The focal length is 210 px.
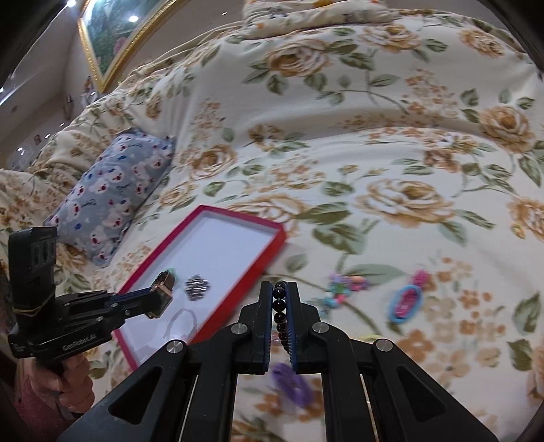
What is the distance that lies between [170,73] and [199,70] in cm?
22.5

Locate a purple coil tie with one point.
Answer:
[292, 381]

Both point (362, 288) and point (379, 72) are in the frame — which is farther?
point (379, 72)

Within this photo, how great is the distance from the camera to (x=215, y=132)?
574 millimetres

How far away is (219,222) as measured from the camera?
1.271ft

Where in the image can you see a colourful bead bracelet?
(343,285)

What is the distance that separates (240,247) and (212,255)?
0.167 ft

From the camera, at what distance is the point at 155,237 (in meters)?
0.467

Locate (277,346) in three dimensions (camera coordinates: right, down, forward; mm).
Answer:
(2, 117, 195)

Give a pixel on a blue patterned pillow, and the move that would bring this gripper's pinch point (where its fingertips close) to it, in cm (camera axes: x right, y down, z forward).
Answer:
(112, 193), offset (-53.8, -16.6, 39.6)

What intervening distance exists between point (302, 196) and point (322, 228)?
0.094m

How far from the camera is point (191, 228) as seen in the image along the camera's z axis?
0.399m

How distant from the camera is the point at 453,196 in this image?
241mm

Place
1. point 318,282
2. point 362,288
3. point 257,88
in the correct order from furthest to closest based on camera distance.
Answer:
point 257,88 → point 318,282 → point 362,288

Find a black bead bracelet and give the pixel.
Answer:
(279, 306)

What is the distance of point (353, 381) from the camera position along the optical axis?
5.0cm

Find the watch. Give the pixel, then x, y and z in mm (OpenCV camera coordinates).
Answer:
(163, 293), at (-113, 60, 182)

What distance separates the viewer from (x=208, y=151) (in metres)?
0.603

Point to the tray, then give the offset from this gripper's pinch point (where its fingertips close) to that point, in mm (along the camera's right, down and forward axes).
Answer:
(272,248), offset (-6, -17, 147)

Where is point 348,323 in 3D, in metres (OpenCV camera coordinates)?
(0.074, 0.092, 0.192)

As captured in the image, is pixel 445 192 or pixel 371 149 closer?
pixel 445 192

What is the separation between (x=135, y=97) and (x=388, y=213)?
108.0cm

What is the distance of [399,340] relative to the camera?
15.7 centimetres
